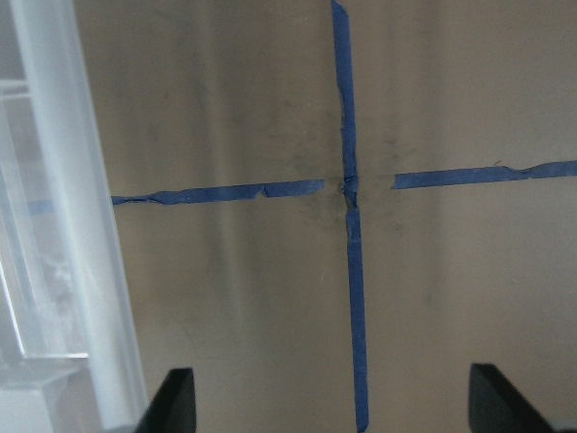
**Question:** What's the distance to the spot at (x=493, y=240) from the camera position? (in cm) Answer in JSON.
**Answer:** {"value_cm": 30.5}

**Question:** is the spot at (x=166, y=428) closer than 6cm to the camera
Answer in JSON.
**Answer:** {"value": false}

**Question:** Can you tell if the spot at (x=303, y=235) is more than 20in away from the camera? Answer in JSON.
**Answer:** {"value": false}

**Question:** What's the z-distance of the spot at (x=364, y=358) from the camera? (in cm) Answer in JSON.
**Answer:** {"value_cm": 33.4}

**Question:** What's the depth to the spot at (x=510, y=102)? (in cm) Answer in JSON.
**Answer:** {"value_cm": 28.0}

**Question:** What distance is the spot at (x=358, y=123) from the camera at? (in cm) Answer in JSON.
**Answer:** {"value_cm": 28.8}

